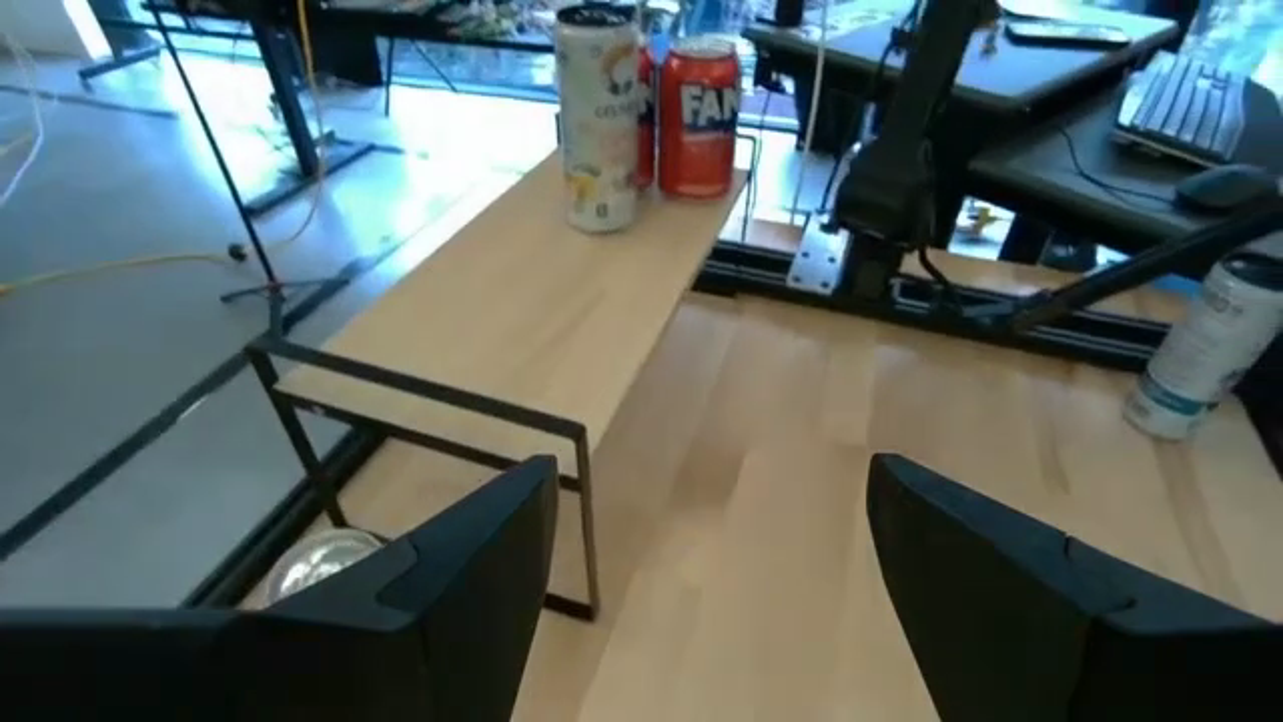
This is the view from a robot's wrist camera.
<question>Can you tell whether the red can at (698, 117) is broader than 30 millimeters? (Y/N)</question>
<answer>Y</answer>
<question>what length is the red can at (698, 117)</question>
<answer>123 millimeters</answer>
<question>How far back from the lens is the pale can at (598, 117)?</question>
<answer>460 millimeters</answer>
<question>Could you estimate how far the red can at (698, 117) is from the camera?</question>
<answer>514 millimeters</answer>
